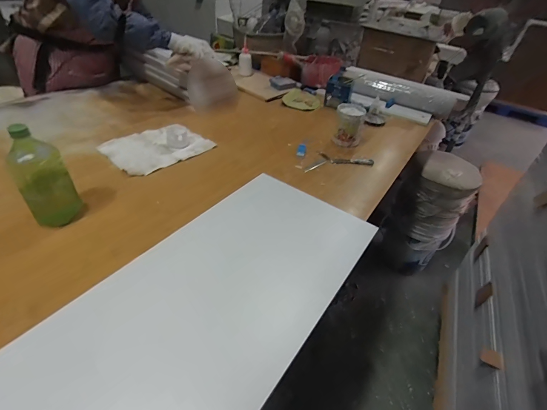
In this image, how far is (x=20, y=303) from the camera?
1.831 feet

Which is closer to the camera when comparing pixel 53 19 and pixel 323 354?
pixel 53 19

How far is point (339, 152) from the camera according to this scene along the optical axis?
1029 millimetres

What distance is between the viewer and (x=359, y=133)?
3.543ft

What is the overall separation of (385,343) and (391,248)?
0.538 metres

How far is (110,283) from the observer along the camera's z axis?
0.622 meters

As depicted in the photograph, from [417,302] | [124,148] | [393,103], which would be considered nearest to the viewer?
[124,148]

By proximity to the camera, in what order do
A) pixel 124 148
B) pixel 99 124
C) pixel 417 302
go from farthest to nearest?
pixel 417 302 > pixel 99 124 > pixel 124 148

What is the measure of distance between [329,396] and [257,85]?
1.304m

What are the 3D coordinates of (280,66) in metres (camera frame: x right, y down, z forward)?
(0.039, -0.659, 1.458)

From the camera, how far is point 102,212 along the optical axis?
72.5cm

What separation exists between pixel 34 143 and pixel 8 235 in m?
0.195

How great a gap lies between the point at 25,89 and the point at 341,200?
121.9cm

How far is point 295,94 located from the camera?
135.6 cm

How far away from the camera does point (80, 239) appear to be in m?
0.656

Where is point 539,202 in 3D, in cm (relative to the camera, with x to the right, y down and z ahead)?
(82.4, -0.9, 89.3)

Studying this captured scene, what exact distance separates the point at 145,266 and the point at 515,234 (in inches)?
43.39

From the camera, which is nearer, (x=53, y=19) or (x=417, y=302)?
(x=53, y=19)

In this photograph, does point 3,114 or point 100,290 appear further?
point 3,114

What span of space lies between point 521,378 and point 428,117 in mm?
986

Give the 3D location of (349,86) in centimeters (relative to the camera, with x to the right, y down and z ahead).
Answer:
(30.9, -47.7, 121.7)

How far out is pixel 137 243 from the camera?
27.11 inches

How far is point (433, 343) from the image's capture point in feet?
4.228
